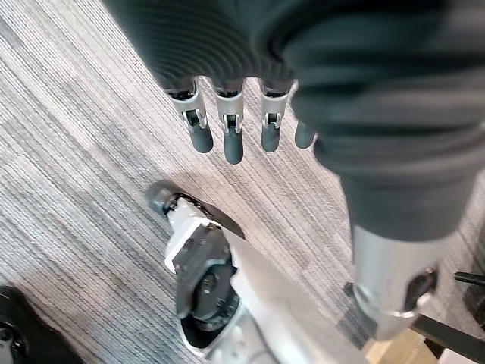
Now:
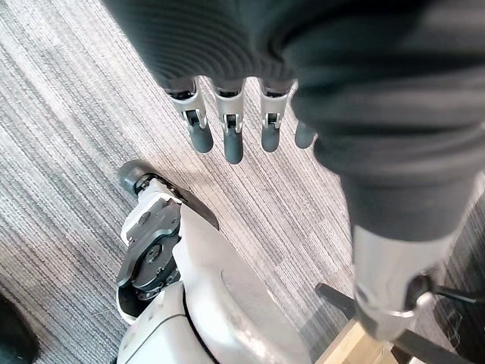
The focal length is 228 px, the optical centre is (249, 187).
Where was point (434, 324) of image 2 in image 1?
[465, 312]
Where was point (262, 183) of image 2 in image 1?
[282, 189]
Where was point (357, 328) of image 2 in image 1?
hidden
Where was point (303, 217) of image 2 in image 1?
[326, 218]
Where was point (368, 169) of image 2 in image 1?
on the gripper
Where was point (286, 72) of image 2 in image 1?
on the gripper
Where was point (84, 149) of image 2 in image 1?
[111, 175]
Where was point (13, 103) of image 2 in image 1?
[38, 138]
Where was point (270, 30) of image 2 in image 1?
on the gripper
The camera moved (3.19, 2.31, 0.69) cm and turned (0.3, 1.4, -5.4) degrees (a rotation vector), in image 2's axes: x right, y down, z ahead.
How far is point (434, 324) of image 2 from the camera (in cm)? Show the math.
Match in image 1: (465, 312)
Lens distortion: small
Corrected for the turn = (465, 312) rotated by (-0.3, -1.4, 5.4) degrees = (443, 330)
Shift in x = 443 - 434 = 9 px, too small to triangulate
Depth ≈ 64.1 cm
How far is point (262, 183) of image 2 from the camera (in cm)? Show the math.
Match in image 1: (282, 189)
Lens distortion: small
Corrected for the turn = (282, 189) rotated by (-0.3, -1.4, 5.4) degrees = (276, 193)
Shift in x = 276 - 262 = 14 px
Pixels from centre = 276 - 249 = 27 px
Depth = (focal length * move right - pixels from centre * move ahead) / shift = (228 * 3.19 - 27 * 0.69) / 14 = (727.32 - 18.63) / 14 = 708.69 / 14 = 50.6 cm
